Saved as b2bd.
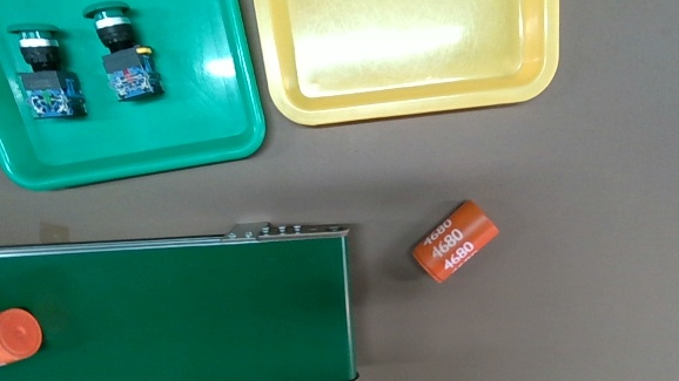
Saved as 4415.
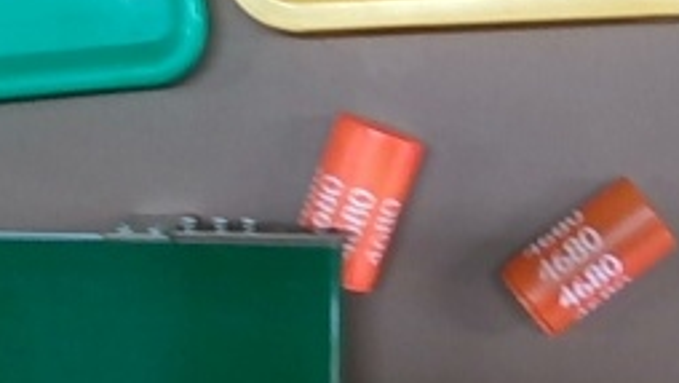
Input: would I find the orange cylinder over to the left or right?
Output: Right
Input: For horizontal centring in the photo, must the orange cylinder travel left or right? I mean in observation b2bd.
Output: Left
